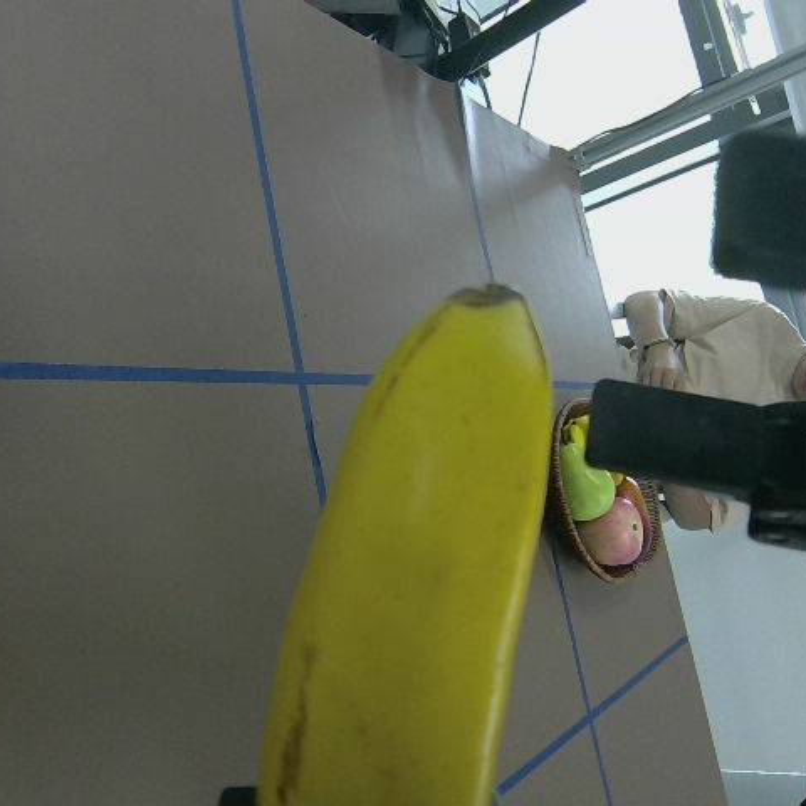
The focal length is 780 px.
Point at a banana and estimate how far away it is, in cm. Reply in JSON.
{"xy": [398, 642], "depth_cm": 12.7}
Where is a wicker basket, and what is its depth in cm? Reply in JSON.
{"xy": [560, 519], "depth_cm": 90.9}
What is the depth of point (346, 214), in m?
0.765
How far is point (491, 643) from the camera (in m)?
0.129
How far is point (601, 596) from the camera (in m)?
1.001
